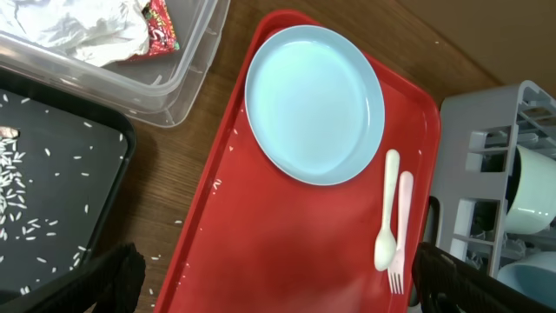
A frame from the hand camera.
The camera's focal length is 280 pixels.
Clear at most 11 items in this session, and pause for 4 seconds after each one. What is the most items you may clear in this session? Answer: 11 items
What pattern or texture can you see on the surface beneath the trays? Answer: It has a brown wood-grain pattern.
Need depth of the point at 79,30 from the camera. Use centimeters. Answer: The camera sees the point at 79,30 at a depth of 22.8 cm.
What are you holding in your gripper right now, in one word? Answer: Nothing
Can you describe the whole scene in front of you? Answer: A red tray holding a round plate, a spoon and a fork lies on a wooden surface. To its left are a dark tray scattered with white grains and a clear plastic container with crumpled white material and a red wrapper inside. A grey dish rack with some crockery stands on the right.
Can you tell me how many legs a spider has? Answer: A spider has eight legs.
